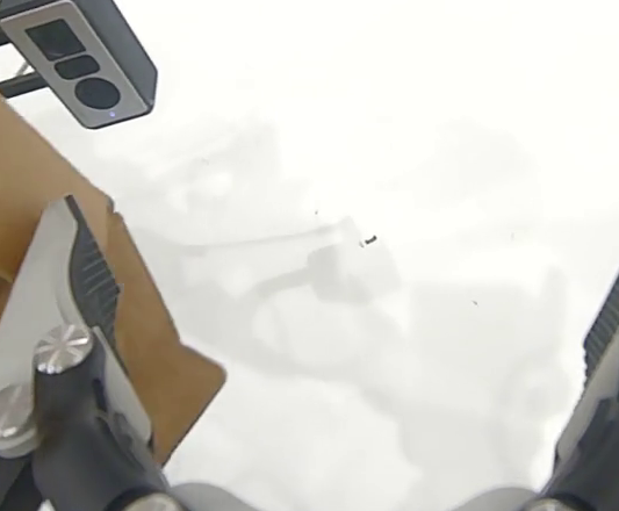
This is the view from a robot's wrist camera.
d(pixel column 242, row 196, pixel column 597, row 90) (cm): 25
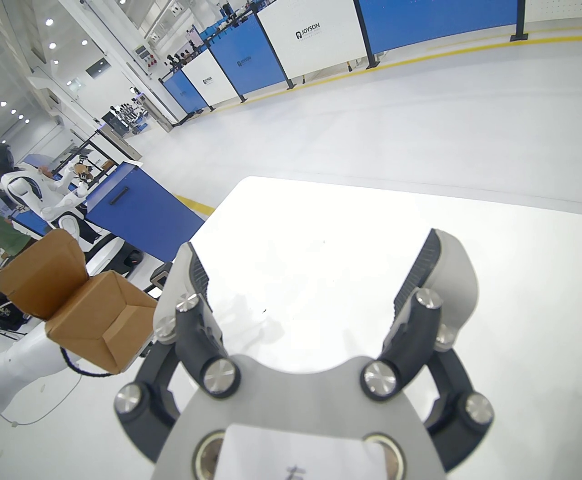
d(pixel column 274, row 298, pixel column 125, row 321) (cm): 30
